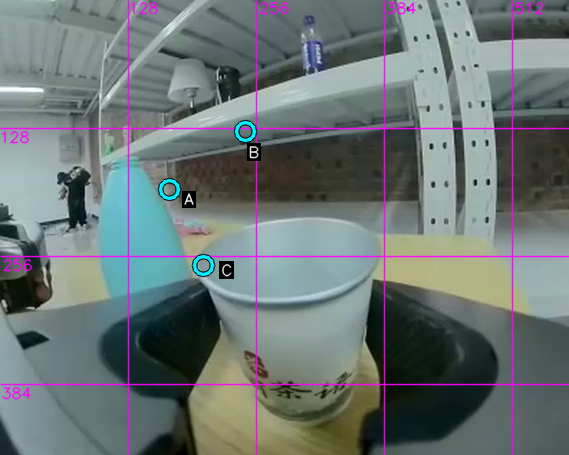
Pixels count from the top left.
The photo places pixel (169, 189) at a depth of one hundred seventy-seven centimetres.
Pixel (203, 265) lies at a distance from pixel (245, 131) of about seventy-three centimetres.
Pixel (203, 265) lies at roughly eight centimetres from the camera.
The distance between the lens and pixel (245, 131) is seventy-two centimetres.
